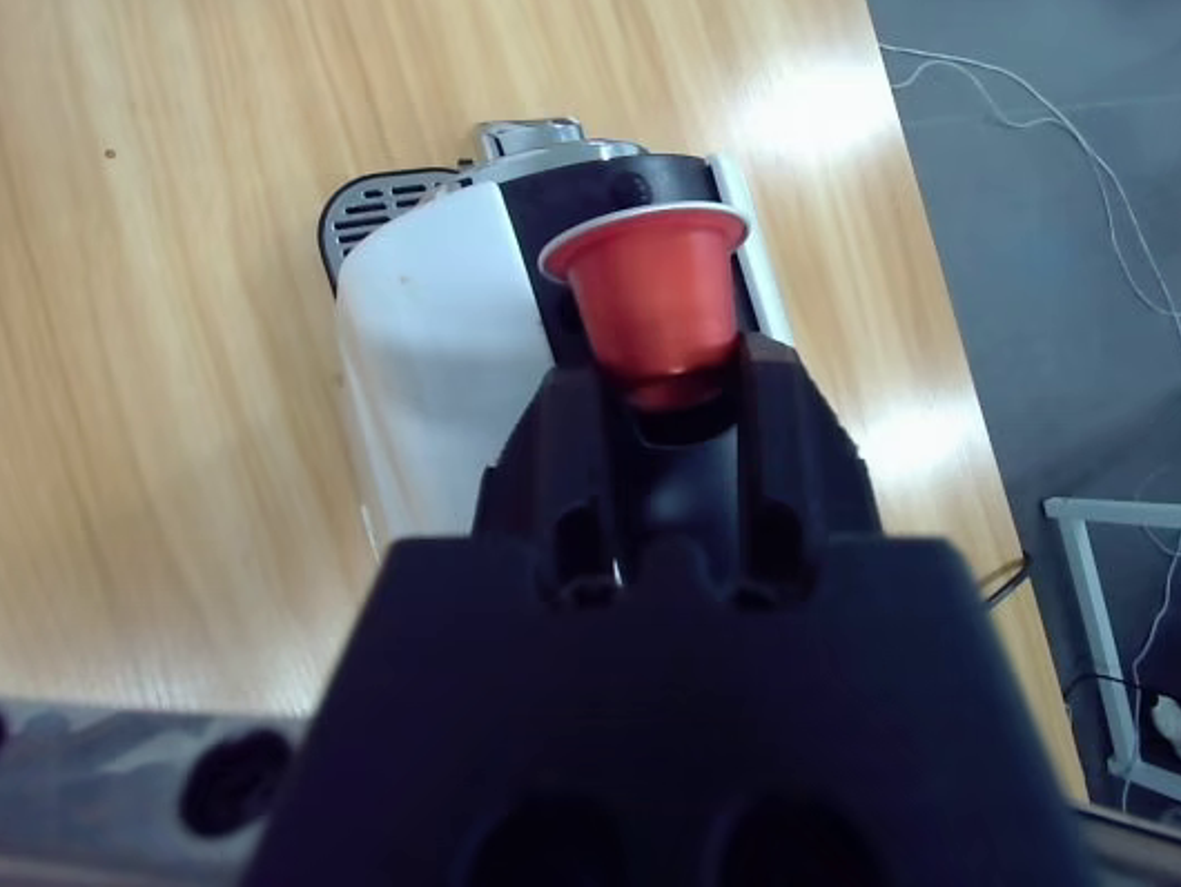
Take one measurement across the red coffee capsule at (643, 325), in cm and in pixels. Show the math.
Actual span ≈ 3.3 cm
Edge pixels: (643, 208), (643, 408)
Apparent span = 408 − 208 = 200 px
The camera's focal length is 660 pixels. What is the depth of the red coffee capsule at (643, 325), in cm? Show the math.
Distance = focal length × actual span ÷ apparent span = 660 × 3.3 ÷ 200 = 10.9 cm
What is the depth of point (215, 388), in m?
0.28
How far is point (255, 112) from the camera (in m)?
0.29
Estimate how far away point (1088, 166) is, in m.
1.93
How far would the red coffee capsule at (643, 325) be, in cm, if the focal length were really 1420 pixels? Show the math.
Distance = focal length × actual span ÷ apparent span = 1420 × 3.3 ÷ 200 = 23.4 cm
